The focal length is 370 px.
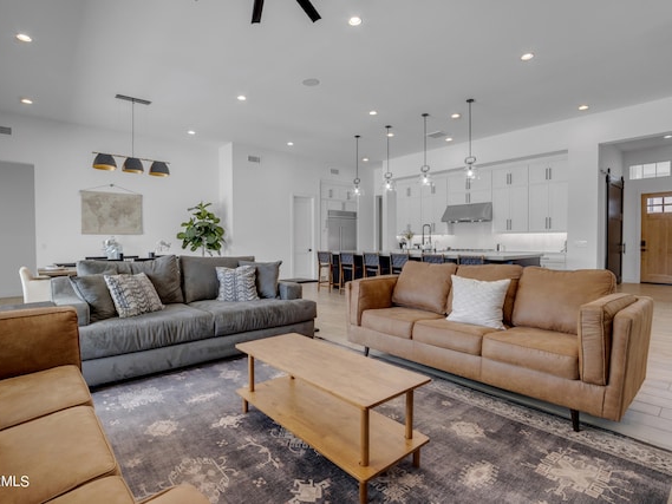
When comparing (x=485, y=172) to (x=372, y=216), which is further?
(x=372, y=216)

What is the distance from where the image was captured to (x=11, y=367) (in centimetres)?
173

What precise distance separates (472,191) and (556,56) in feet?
14.4

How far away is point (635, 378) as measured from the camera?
230 cm

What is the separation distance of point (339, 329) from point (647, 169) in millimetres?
8504

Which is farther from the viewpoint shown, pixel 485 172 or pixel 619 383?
pixel 485 172

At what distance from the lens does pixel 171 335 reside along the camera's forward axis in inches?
117

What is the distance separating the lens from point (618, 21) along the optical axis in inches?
141

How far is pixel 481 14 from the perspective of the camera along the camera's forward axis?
3413 mm

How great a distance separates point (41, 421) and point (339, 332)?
3269 millimetres

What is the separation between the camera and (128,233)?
7025 mm

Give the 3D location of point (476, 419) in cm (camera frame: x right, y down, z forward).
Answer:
(86, 103, 232)

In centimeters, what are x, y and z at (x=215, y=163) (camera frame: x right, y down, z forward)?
(-273, -200, 830)

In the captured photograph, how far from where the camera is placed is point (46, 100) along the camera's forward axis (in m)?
5.32

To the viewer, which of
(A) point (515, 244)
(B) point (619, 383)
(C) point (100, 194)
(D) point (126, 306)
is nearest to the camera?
(B) point (619, 383)

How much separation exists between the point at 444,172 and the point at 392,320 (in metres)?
6.18

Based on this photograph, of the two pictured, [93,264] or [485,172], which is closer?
[93,264]

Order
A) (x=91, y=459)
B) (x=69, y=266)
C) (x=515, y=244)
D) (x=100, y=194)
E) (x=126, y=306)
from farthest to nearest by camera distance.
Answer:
(x=515, y=244) > (x=100, y=194) > (x=69, y=266) > (x=126, y=306) > (x=91, y=459)

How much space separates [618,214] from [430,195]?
13.2ft

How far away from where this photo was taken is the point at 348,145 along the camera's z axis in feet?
26.7

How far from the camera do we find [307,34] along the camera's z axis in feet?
12.1

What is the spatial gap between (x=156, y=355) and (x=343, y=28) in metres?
3.41

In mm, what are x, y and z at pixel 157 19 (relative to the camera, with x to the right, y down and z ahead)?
(-1654, -2154, 3381)
